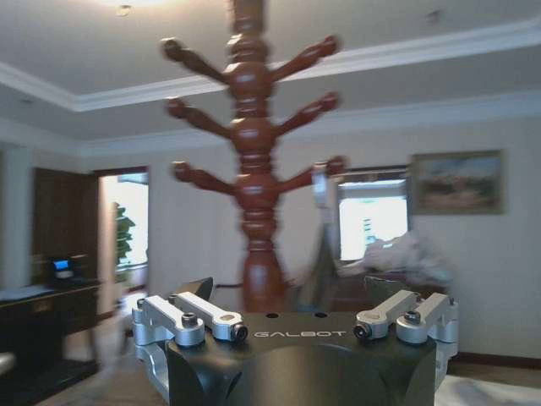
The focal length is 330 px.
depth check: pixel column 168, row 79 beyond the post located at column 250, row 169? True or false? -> true
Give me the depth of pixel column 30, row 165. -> 3.58 metres
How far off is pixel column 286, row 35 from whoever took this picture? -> 2.26 metres
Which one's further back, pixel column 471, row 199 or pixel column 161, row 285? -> pixel column 161, row 285
